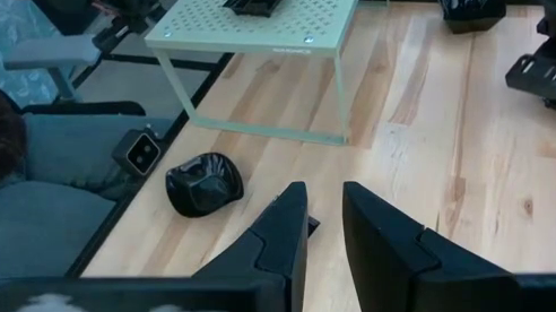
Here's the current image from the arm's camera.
Q: In this image, is the spot at (180, 268) over 19 centimetres away from the camera?
A) Yes
B) No
A: A
Q: How far away from the viewer does the spot at (517, 284) sit?
A) 5.2 centimetres
B) 10.9 centimetres
C) 7.5 centimetres
D) 3.6 centimetres
A: D
Q: camera to the spot at (323, 104) distance pls
A) 111.6 centimetres
B) 51.2 centimetres
A: B
Q: How much distance separates the camera from the spot at (157, 219)?
A) 45.6 centimetres
B) 21.4 centimetres
C) 206.9 centimetres
D) 97.2 centimetres
A: A
Q: camera to the spot at (416, 2) distance pls
A) 61.0 centimetres
B) 34.9 centimetres
A: A
Q: In this picture, how far from the camera is the spot at (54, 189)?
A) 78.2 centimetres
B) 32.8 centimetres
C) 21.2 centimetres
D) 50.6 centimetres
A: D
Q: how far between the spot at (54, 189) and the spot at (517, 284)
A) 57.0 centimetres
B) 107.3 centimetres
A: A
Q: What's the depth to the spot at (509, 200)?
A) 51.9 centimetres
B) 73.3 centimetres
C) 36.8 centimetres
D) 26.0 centimetres
A: C
